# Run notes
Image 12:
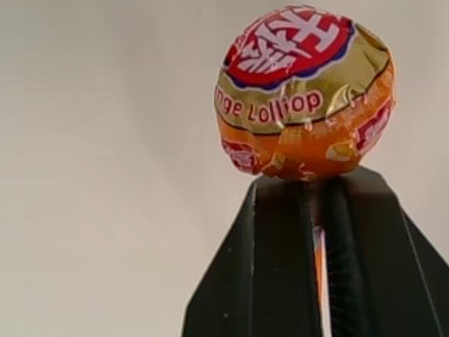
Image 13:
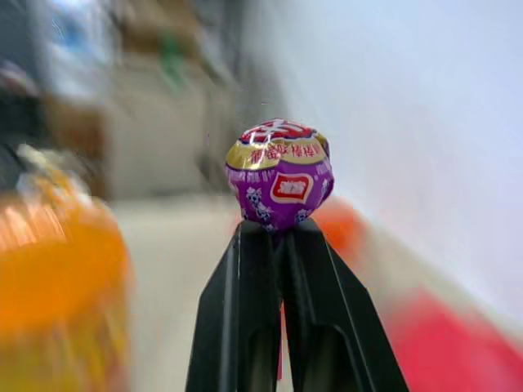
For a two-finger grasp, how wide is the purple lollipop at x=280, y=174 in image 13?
1.0 inches
